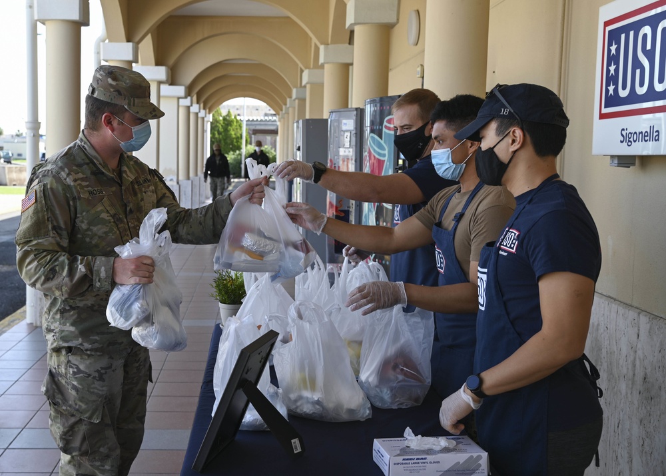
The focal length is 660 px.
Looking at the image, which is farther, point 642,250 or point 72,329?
point 642,250

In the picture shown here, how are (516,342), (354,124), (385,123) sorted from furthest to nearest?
(354,124) > (385,123) > (516,342)

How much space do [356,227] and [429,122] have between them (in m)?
0.59

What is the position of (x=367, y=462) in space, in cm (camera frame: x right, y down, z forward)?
(9, 61, 181)

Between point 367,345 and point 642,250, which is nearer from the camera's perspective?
point 367,345

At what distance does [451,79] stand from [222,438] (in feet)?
10.6

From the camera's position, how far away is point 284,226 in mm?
2590

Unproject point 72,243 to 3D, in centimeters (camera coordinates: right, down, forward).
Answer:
(-95, 2, 242)

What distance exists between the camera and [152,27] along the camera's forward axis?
11391mm

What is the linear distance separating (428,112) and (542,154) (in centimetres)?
147

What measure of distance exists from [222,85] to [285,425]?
29.4 meters

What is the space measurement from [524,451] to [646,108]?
1693 millimetres

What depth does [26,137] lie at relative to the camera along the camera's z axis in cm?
673

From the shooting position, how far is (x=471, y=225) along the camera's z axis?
229cm

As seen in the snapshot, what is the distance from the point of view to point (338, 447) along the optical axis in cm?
190

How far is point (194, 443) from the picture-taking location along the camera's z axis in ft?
6.22

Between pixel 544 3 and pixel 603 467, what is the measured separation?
2.99 metres

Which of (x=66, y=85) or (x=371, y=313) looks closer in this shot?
(x=371, y=313)

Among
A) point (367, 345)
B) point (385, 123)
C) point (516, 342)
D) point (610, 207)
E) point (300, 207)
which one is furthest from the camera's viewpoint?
point (385, 123)

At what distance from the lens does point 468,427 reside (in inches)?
89.0

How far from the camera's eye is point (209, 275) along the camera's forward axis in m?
9.66

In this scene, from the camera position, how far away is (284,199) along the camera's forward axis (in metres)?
2.77

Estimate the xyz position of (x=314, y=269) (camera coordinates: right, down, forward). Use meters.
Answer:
(-0.08, 0.13, 2.80)
